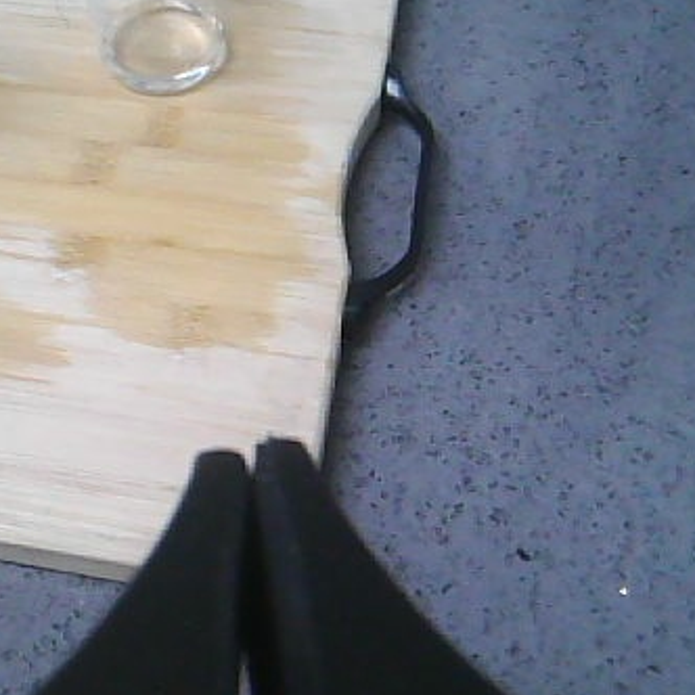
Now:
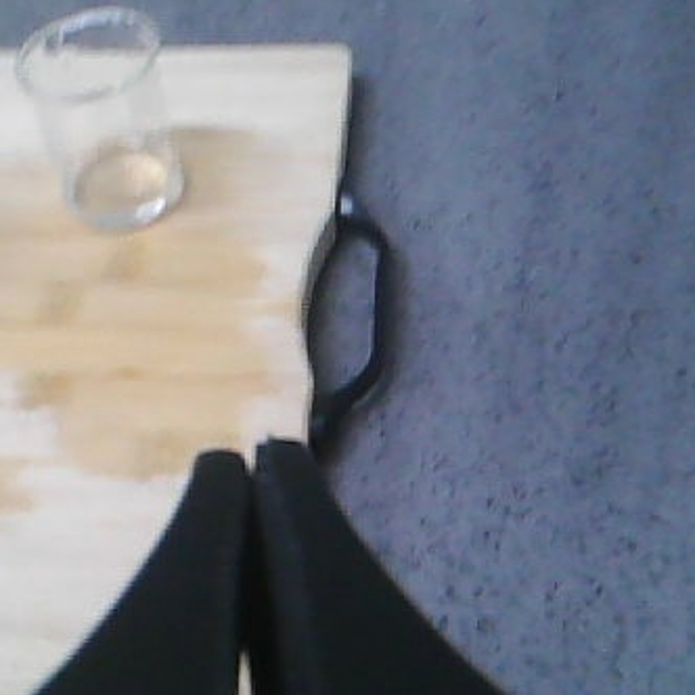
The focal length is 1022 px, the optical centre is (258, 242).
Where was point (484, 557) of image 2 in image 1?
[503, 452]
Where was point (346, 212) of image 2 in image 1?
[391, 95]
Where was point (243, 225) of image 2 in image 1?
[287, 99]
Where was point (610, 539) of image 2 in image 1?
[628, 448]
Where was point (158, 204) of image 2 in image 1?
[199, 70]
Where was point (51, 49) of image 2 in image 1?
out of view
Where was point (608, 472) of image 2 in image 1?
[632, 382]
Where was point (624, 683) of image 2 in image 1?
[629, 585]
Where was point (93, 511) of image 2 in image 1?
[124, 376]
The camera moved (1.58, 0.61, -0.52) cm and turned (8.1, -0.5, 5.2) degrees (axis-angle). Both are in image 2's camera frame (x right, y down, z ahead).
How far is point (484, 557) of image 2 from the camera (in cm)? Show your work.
In image 1: (503, 452)
Lens distortion: small
Corrected for the turn = (503, 452) rotated by (-8.1, 0.5, -5.2) degrees = (548, 584)
Parallax in x = 548 - 484 = 64 px
Pixels from centre = 548 - 258 = 290 px
Depth = (focal length * move right - pixels from centre * move ahead) / parallax = (1022 * 1.58 - 290 * (-0.52)) / 64 = (1614.76 - (-150.8)) / 64 = 1765.56 / 64 = 27.6 cm
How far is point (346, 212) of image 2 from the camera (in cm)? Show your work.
In image 1: (391, 95)
Lens distortion: small
Corrected for the turn = (391, 95) rotated by (-8.1, 0.5, -5.2) degrees = (391, 229)
Parallax in x = 391 - 346 = 45 px
Pixels from centre = 391 - 258 = 133 px
Depth = (focal length * move right - pixels from centre * move ahead) / parallax = (1022 * 1.58 - 133 * (-0.52)) / 45 = (1614.76 - (-69.16)) / 45 = 1683.92 / 45 = 37.4 cm
